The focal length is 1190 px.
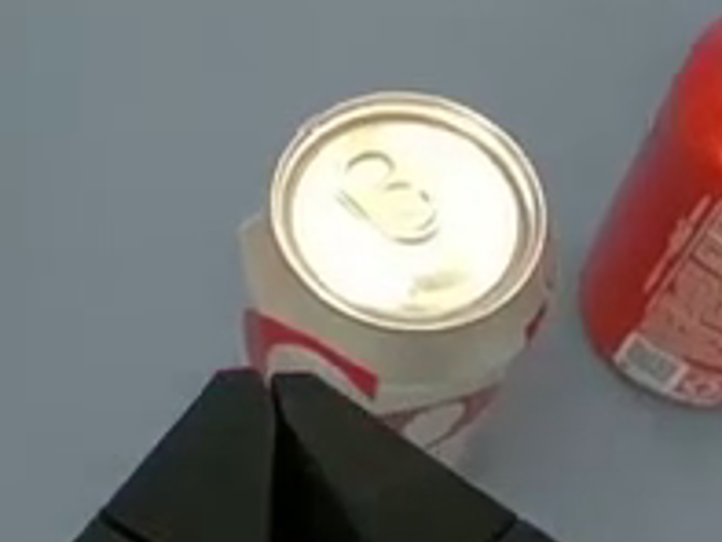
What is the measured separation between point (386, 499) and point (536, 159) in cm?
32.3

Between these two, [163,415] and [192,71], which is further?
[192,71]

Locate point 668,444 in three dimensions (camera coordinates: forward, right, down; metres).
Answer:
(0.357, 0.085, 0.049)

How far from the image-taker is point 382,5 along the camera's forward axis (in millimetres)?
414

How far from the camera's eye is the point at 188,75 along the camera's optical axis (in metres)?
0.392

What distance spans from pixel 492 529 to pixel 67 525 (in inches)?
10.49

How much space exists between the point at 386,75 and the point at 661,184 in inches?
5.04

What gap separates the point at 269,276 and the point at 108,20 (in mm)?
190

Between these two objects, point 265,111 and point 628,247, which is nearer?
point 628,247

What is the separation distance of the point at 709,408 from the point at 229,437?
0.970ft

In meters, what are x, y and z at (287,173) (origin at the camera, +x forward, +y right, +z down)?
(0.242, -0.016, -0.020)

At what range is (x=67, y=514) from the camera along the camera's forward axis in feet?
1.059

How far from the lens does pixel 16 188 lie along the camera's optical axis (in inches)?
14.33

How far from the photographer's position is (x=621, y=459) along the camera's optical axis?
353 mm

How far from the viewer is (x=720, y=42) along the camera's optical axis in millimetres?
279

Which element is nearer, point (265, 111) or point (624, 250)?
point (624, 250)

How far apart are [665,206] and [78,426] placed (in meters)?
0.167

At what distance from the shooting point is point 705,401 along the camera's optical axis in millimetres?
353

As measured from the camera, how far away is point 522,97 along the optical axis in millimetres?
404

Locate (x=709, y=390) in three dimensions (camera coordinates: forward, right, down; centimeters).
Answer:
(34.5, 9.2, 3.2)

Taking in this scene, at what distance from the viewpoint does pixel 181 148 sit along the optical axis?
37.9 centimetres
